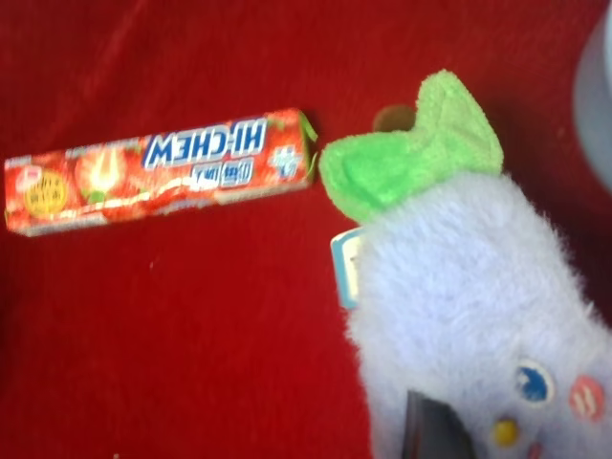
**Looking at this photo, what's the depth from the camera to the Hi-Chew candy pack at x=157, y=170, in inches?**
9.2

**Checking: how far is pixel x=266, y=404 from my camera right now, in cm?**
23.0

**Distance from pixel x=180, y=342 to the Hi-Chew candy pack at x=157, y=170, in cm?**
7.1

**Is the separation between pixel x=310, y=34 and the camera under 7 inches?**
no

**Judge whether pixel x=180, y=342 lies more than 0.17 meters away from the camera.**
yes

